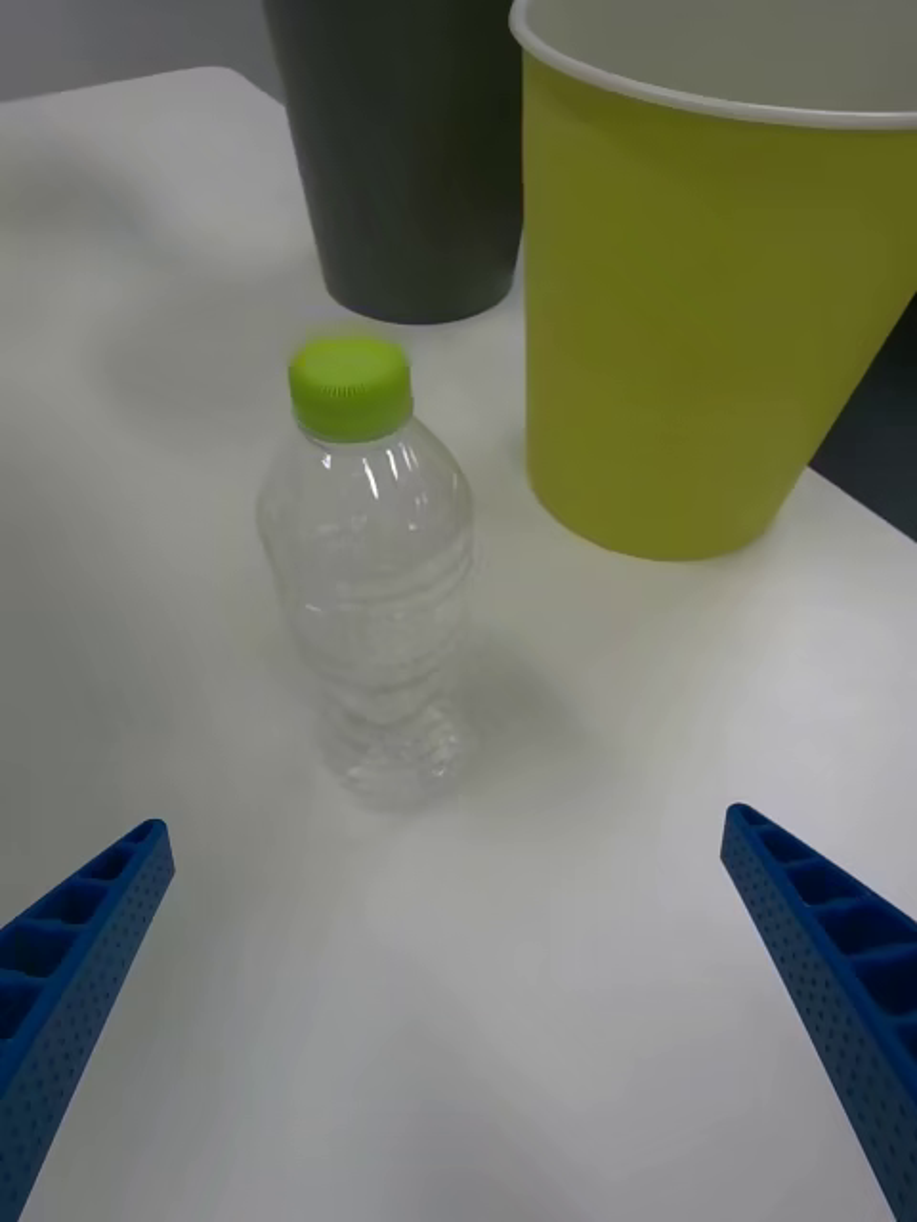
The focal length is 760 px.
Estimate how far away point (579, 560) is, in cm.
43.0
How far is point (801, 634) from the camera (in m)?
0.40
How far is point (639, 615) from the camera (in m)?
0.41
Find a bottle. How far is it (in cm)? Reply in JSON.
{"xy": [367, 541], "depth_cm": 20.8}
